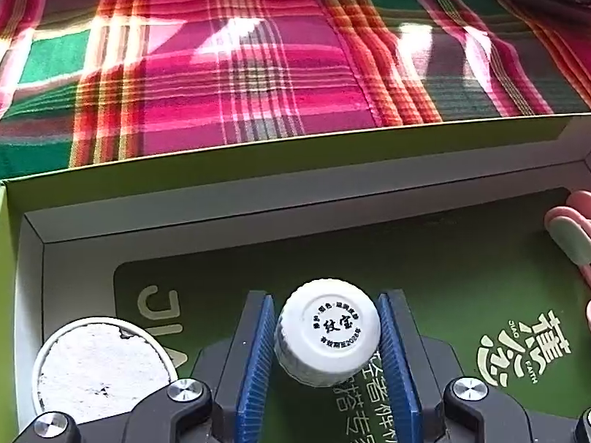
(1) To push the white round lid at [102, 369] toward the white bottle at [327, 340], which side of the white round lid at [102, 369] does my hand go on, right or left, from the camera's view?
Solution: left
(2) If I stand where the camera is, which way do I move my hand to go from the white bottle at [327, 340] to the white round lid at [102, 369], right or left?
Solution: left
